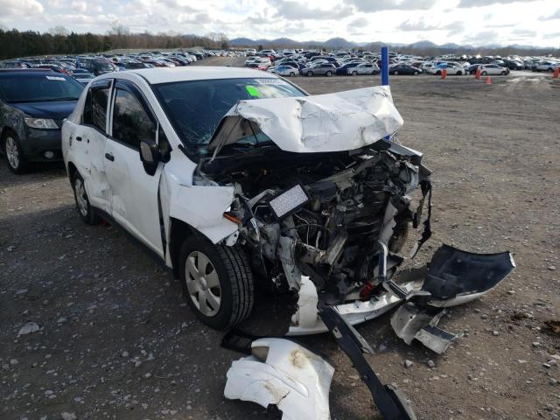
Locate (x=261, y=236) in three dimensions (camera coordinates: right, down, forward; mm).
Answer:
(-125, 177, 2865)

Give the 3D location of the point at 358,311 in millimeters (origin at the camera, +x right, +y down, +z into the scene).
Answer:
(547, 705, 3014)

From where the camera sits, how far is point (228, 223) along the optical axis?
2816mm

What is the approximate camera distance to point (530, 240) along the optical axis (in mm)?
4703

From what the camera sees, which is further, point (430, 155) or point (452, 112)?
point (452, 112)

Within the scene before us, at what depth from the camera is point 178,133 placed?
3395 millimetres

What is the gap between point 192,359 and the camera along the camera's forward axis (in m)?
3.01

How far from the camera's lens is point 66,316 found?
356 centimetres

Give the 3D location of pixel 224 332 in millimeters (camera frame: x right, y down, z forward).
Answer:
(-418, 925, 3248)

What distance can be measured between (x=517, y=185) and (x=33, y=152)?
783cm

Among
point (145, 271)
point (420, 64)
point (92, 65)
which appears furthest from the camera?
point (420, 64)

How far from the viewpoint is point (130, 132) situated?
384 centimetres

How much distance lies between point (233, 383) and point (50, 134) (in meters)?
6.42

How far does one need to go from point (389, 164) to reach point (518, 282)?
1650 mm

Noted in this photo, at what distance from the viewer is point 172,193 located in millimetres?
3080

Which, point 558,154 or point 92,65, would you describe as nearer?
point 558,154

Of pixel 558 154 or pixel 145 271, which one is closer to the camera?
pixel 145 271

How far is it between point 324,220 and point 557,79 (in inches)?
1493

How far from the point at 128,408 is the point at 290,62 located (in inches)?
1774

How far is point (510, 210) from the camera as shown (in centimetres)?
554

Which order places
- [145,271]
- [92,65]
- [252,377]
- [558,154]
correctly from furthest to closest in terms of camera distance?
[92,65] → [558,154] → [145,271] → [252,377]

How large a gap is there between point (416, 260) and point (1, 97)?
26.0 ft

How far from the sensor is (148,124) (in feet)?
11.8
